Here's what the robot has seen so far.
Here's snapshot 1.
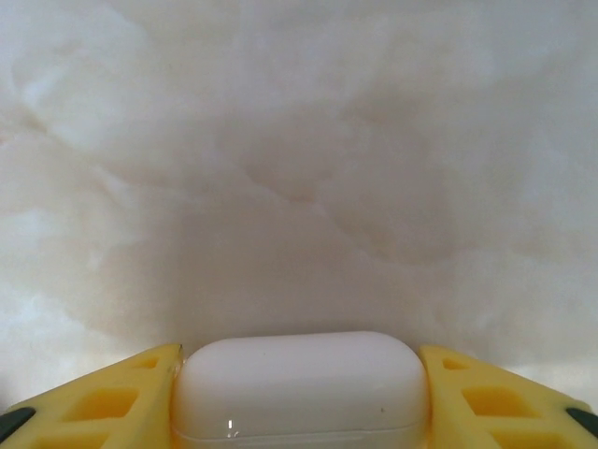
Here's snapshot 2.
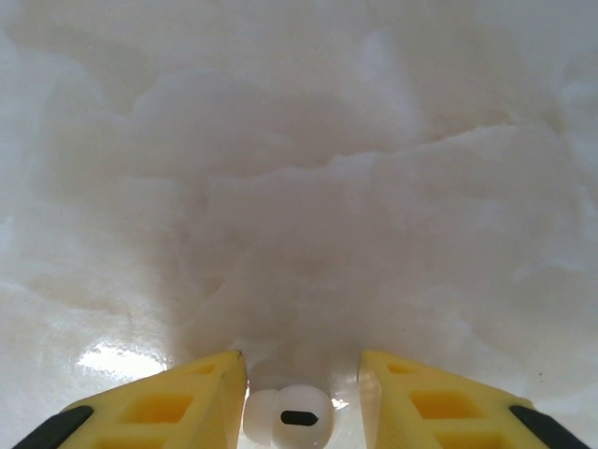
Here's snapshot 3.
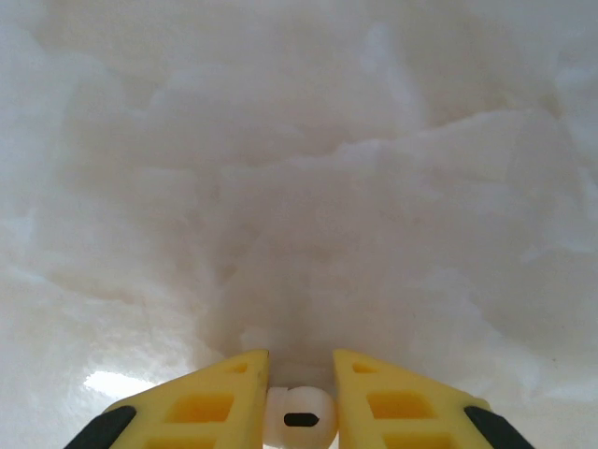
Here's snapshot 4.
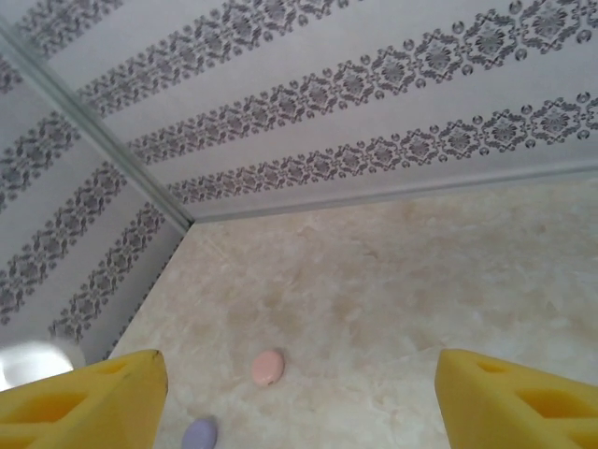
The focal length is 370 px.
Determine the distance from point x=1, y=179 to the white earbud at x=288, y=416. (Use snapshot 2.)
~8.3 centimeters

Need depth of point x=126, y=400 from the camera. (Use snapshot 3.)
Close to 6.7 centimeters.

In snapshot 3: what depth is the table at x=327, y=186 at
8.7 centimeters from the camera.

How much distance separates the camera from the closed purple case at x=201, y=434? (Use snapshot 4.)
Depth: 48.3 centimeters.

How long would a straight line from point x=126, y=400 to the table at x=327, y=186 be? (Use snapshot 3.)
Roughly 6.0 centimeters in a straight line.

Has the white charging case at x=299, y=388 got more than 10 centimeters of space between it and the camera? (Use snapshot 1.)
Nope.

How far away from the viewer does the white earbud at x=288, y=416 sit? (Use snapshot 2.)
8.2 centimeters from the camera.

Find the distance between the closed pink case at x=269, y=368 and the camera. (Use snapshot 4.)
It's roughly 50.4 centimeters from the lens.

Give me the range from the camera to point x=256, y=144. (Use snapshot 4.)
Close to 69.4 centimeters.

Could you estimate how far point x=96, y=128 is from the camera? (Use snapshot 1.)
It's roughly 8.9 centimeters from the lens.

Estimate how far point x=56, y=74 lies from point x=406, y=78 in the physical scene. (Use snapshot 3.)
I'd say 7.9 centimeters.

